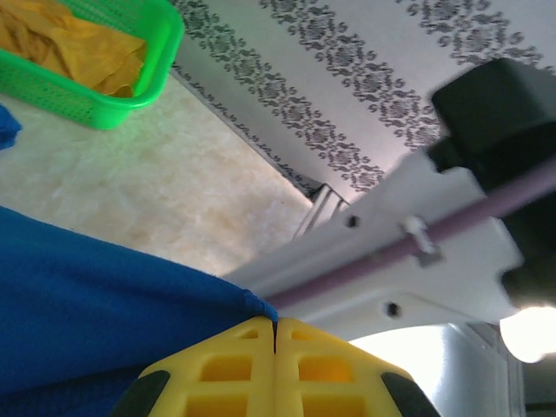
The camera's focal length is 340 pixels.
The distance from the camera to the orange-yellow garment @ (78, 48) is 19.1 inches.
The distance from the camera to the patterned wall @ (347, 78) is 21.4 inches.
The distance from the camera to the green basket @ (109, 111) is 16.7 inches.
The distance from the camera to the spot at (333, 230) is 5.4 inches.
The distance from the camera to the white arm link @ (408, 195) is 4.7 inches.
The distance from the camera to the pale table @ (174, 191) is 19.4 inches.
